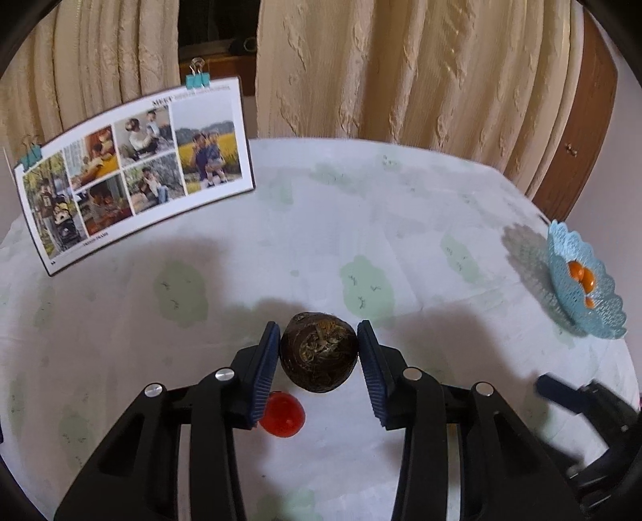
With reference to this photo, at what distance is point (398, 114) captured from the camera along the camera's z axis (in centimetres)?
49.4

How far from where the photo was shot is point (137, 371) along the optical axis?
129mm

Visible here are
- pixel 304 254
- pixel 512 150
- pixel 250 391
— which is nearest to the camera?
pixel 250 391

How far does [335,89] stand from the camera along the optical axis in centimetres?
44.1

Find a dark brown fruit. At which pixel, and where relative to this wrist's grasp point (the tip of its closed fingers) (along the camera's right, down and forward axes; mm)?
[318,351], offset (0, 5, -21)

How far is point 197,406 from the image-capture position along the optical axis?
61 mm

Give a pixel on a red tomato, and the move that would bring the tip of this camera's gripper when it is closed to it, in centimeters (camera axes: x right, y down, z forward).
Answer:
(282,415), offset (-1.9, 4.5, -1.8)

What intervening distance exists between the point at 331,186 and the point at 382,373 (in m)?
0.259

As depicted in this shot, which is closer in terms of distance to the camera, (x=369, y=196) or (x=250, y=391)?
(x=250, y=391)

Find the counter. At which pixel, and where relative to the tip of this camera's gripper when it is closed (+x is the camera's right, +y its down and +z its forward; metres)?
[361,225], offset (0.046, -0.077, 0.125)

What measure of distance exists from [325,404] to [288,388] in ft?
0.083

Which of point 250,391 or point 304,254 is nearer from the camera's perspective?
point 250,391

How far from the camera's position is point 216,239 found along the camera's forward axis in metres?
0.222

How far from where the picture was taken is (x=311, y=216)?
25.7 cm

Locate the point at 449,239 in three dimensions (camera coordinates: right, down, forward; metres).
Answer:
(0.153, -0.030, 0.258)

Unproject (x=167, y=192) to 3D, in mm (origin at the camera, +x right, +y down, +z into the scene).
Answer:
(-164, -78, 223)

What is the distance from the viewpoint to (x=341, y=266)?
215mm

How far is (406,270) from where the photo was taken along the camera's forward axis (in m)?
0.219

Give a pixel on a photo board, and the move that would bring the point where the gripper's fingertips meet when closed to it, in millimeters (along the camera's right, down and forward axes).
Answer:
[133,168], offset (-193, -135, 59)

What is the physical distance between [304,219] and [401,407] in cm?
21.2

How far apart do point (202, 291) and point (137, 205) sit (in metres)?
0.136
